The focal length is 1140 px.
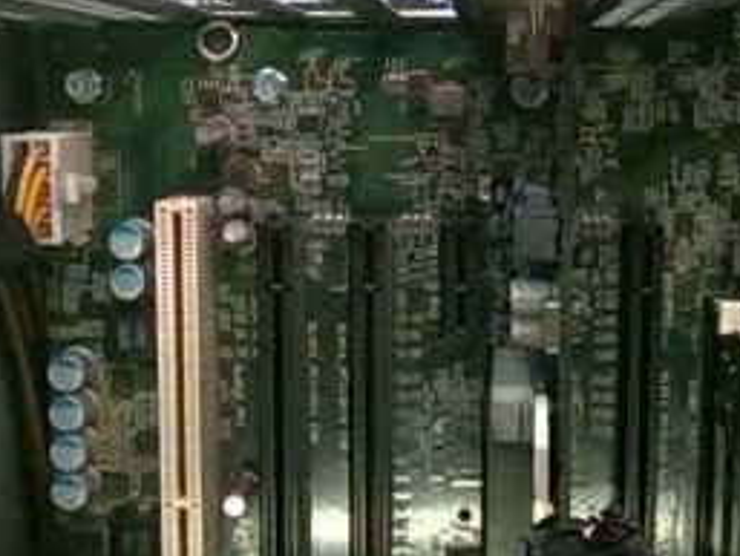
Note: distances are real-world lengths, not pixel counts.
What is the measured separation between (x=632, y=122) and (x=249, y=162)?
0.087m

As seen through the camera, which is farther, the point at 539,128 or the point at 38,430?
the point at 38,430

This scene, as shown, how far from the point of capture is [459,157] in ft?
0.840

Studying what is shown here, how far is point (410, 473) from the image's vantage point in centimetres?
26.8

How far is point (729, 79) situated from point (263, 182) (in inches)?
4.25

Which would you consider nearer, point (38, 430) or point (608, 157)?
point (608, 157)

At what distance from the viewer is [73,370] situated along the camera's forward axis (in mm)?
266

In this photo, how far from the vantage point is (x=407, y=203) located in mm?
259

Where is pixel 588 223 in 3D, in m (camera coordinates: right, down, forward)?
(0.050, -0.012, 0.254)

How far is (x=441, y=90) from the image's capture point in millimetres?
253

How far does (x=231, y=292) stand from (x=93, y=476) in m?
0.053

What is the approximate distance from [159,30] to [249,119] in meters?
0.028

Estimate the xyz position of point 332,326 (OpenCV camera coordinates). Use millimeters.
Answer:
(-8, 11, 265)

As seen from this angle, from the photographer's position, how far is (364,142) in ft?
0.846

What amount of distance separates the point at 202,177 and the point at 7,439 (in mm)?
74

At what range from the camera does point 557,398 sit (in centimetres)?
19.5

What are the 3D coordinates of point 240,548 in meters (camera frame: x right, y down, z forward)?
(-0.029, 0.062, 0.273)

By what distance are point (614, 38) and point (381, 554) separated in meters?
0.130

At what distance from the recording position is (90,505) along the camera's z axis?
0.904 feet

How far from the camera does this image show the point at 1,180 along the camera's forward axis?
263mm
